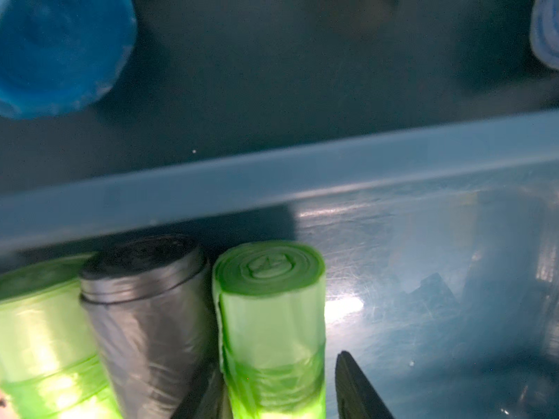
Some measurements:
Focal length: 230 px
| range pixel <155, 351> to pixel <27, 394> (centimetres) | 5.2 |
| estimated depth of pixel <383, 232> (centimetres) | 11.5 |
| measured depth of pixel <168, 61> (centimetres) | 9.3 |
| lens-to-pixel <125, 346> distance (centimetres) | 7.2 |
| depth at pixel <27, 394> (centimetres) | 7.9 |
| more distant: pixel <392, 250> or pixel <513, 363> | pixel <513, 363> |
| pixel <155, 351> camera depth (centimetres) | 7.5 |
